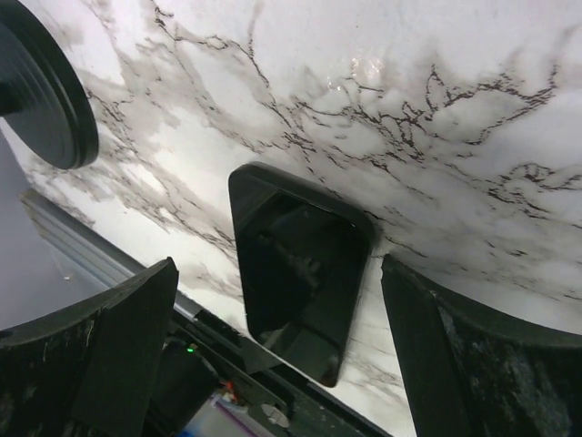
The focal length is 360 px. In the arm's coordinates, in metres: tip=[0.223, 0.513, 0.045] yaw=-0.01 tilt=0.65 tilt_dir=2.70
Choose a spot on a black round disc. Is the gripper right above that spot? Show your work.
Black round disc: at (53, 120)
Spot straight below the gripper: (301, 245)
Offset right in the image ≈ -0.178 m
Offset up in the image ≈ 0.027 m
Image right, in the arm's axes = (cos(yaw), sin(yaw)) = (cos(-0.01), sin(-0.01)) = (1.000, -0.010)
Image up, in the arm's axes = (-sin(yaw), cos(yaw)) = (0.010, 1.000)
Move = offset right · image right + offset up · image up = -0.178 · (1.000, -0.010) + 0.027 · (0.010, 1.000) = (-0.178, 0.029) m
Goal = tip + move = (0.223, 0.513) + (-0.178, 0.029) = (0.045, 0.542) m
Length of the move = √((-0.178)² + 0.029²) = 0.180 m
Lined up (within 0.02 m)? 0.180 ≥ 0.02, so no
